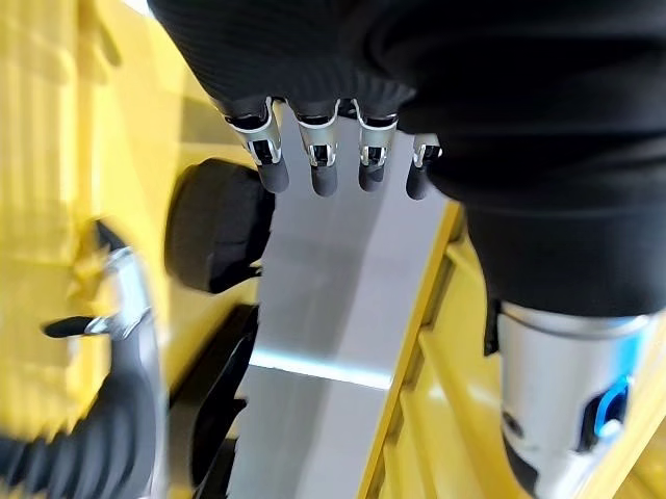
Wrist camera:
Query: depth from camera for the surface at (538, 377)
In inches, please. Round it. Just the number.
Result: 3
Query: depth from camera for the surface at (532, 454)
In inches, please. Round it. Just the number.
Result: 3
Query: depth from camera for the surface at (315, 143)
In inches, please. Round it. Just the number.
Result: 6
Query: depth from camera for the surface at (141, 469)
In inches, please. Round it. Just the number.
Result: 6
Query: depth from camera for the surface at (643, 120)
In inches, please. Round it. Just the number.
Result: 2
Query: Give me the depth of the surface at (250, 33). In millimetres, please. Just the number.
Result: 64
